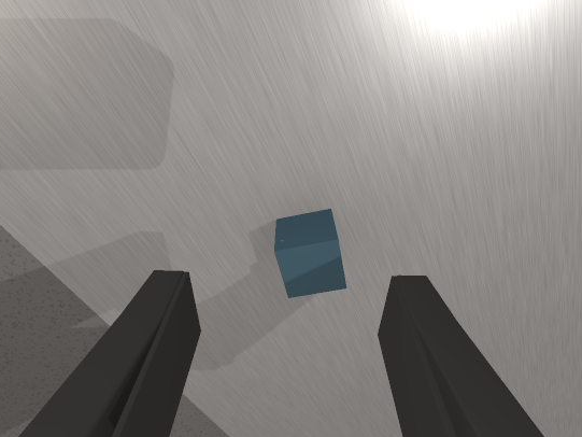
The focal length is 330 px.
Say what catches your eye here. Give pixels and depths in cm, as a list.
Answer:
- block (309, 253): 10.4 cm

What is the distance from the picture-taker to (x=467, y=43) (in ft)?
0.309

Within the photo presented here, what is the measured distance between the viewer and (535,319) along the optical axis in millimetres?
148

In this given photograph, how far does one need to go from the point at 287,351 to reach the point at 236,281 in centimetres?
4.9

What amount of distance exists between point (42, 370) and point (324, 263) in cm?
16.3

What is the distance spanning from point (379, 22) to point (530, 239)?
0.324 feet

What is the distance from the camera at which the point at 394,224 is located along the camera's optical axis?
12.3 cm

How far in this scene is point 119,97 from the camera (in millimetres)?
101

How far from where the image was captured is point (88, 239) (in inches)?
4.96

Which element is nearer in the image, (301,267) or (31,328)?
(301,267)

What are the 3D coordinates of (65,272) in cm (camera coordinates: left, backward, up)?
(9.2, -13.4, -2.2)

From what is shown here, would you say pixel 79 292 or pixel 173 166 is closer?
pixel 173 166

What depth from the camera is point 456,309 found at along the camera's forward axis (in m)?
0.145

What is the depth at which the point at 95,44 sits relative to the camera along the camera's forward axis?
0.309 ft

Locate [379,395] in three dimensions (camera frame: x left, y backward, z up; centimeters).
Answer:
(-4.9, -17.7, -9.7)

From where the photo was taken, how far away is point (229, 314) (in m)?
0.146

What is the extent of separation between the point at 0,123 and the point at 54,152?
0.053 ft
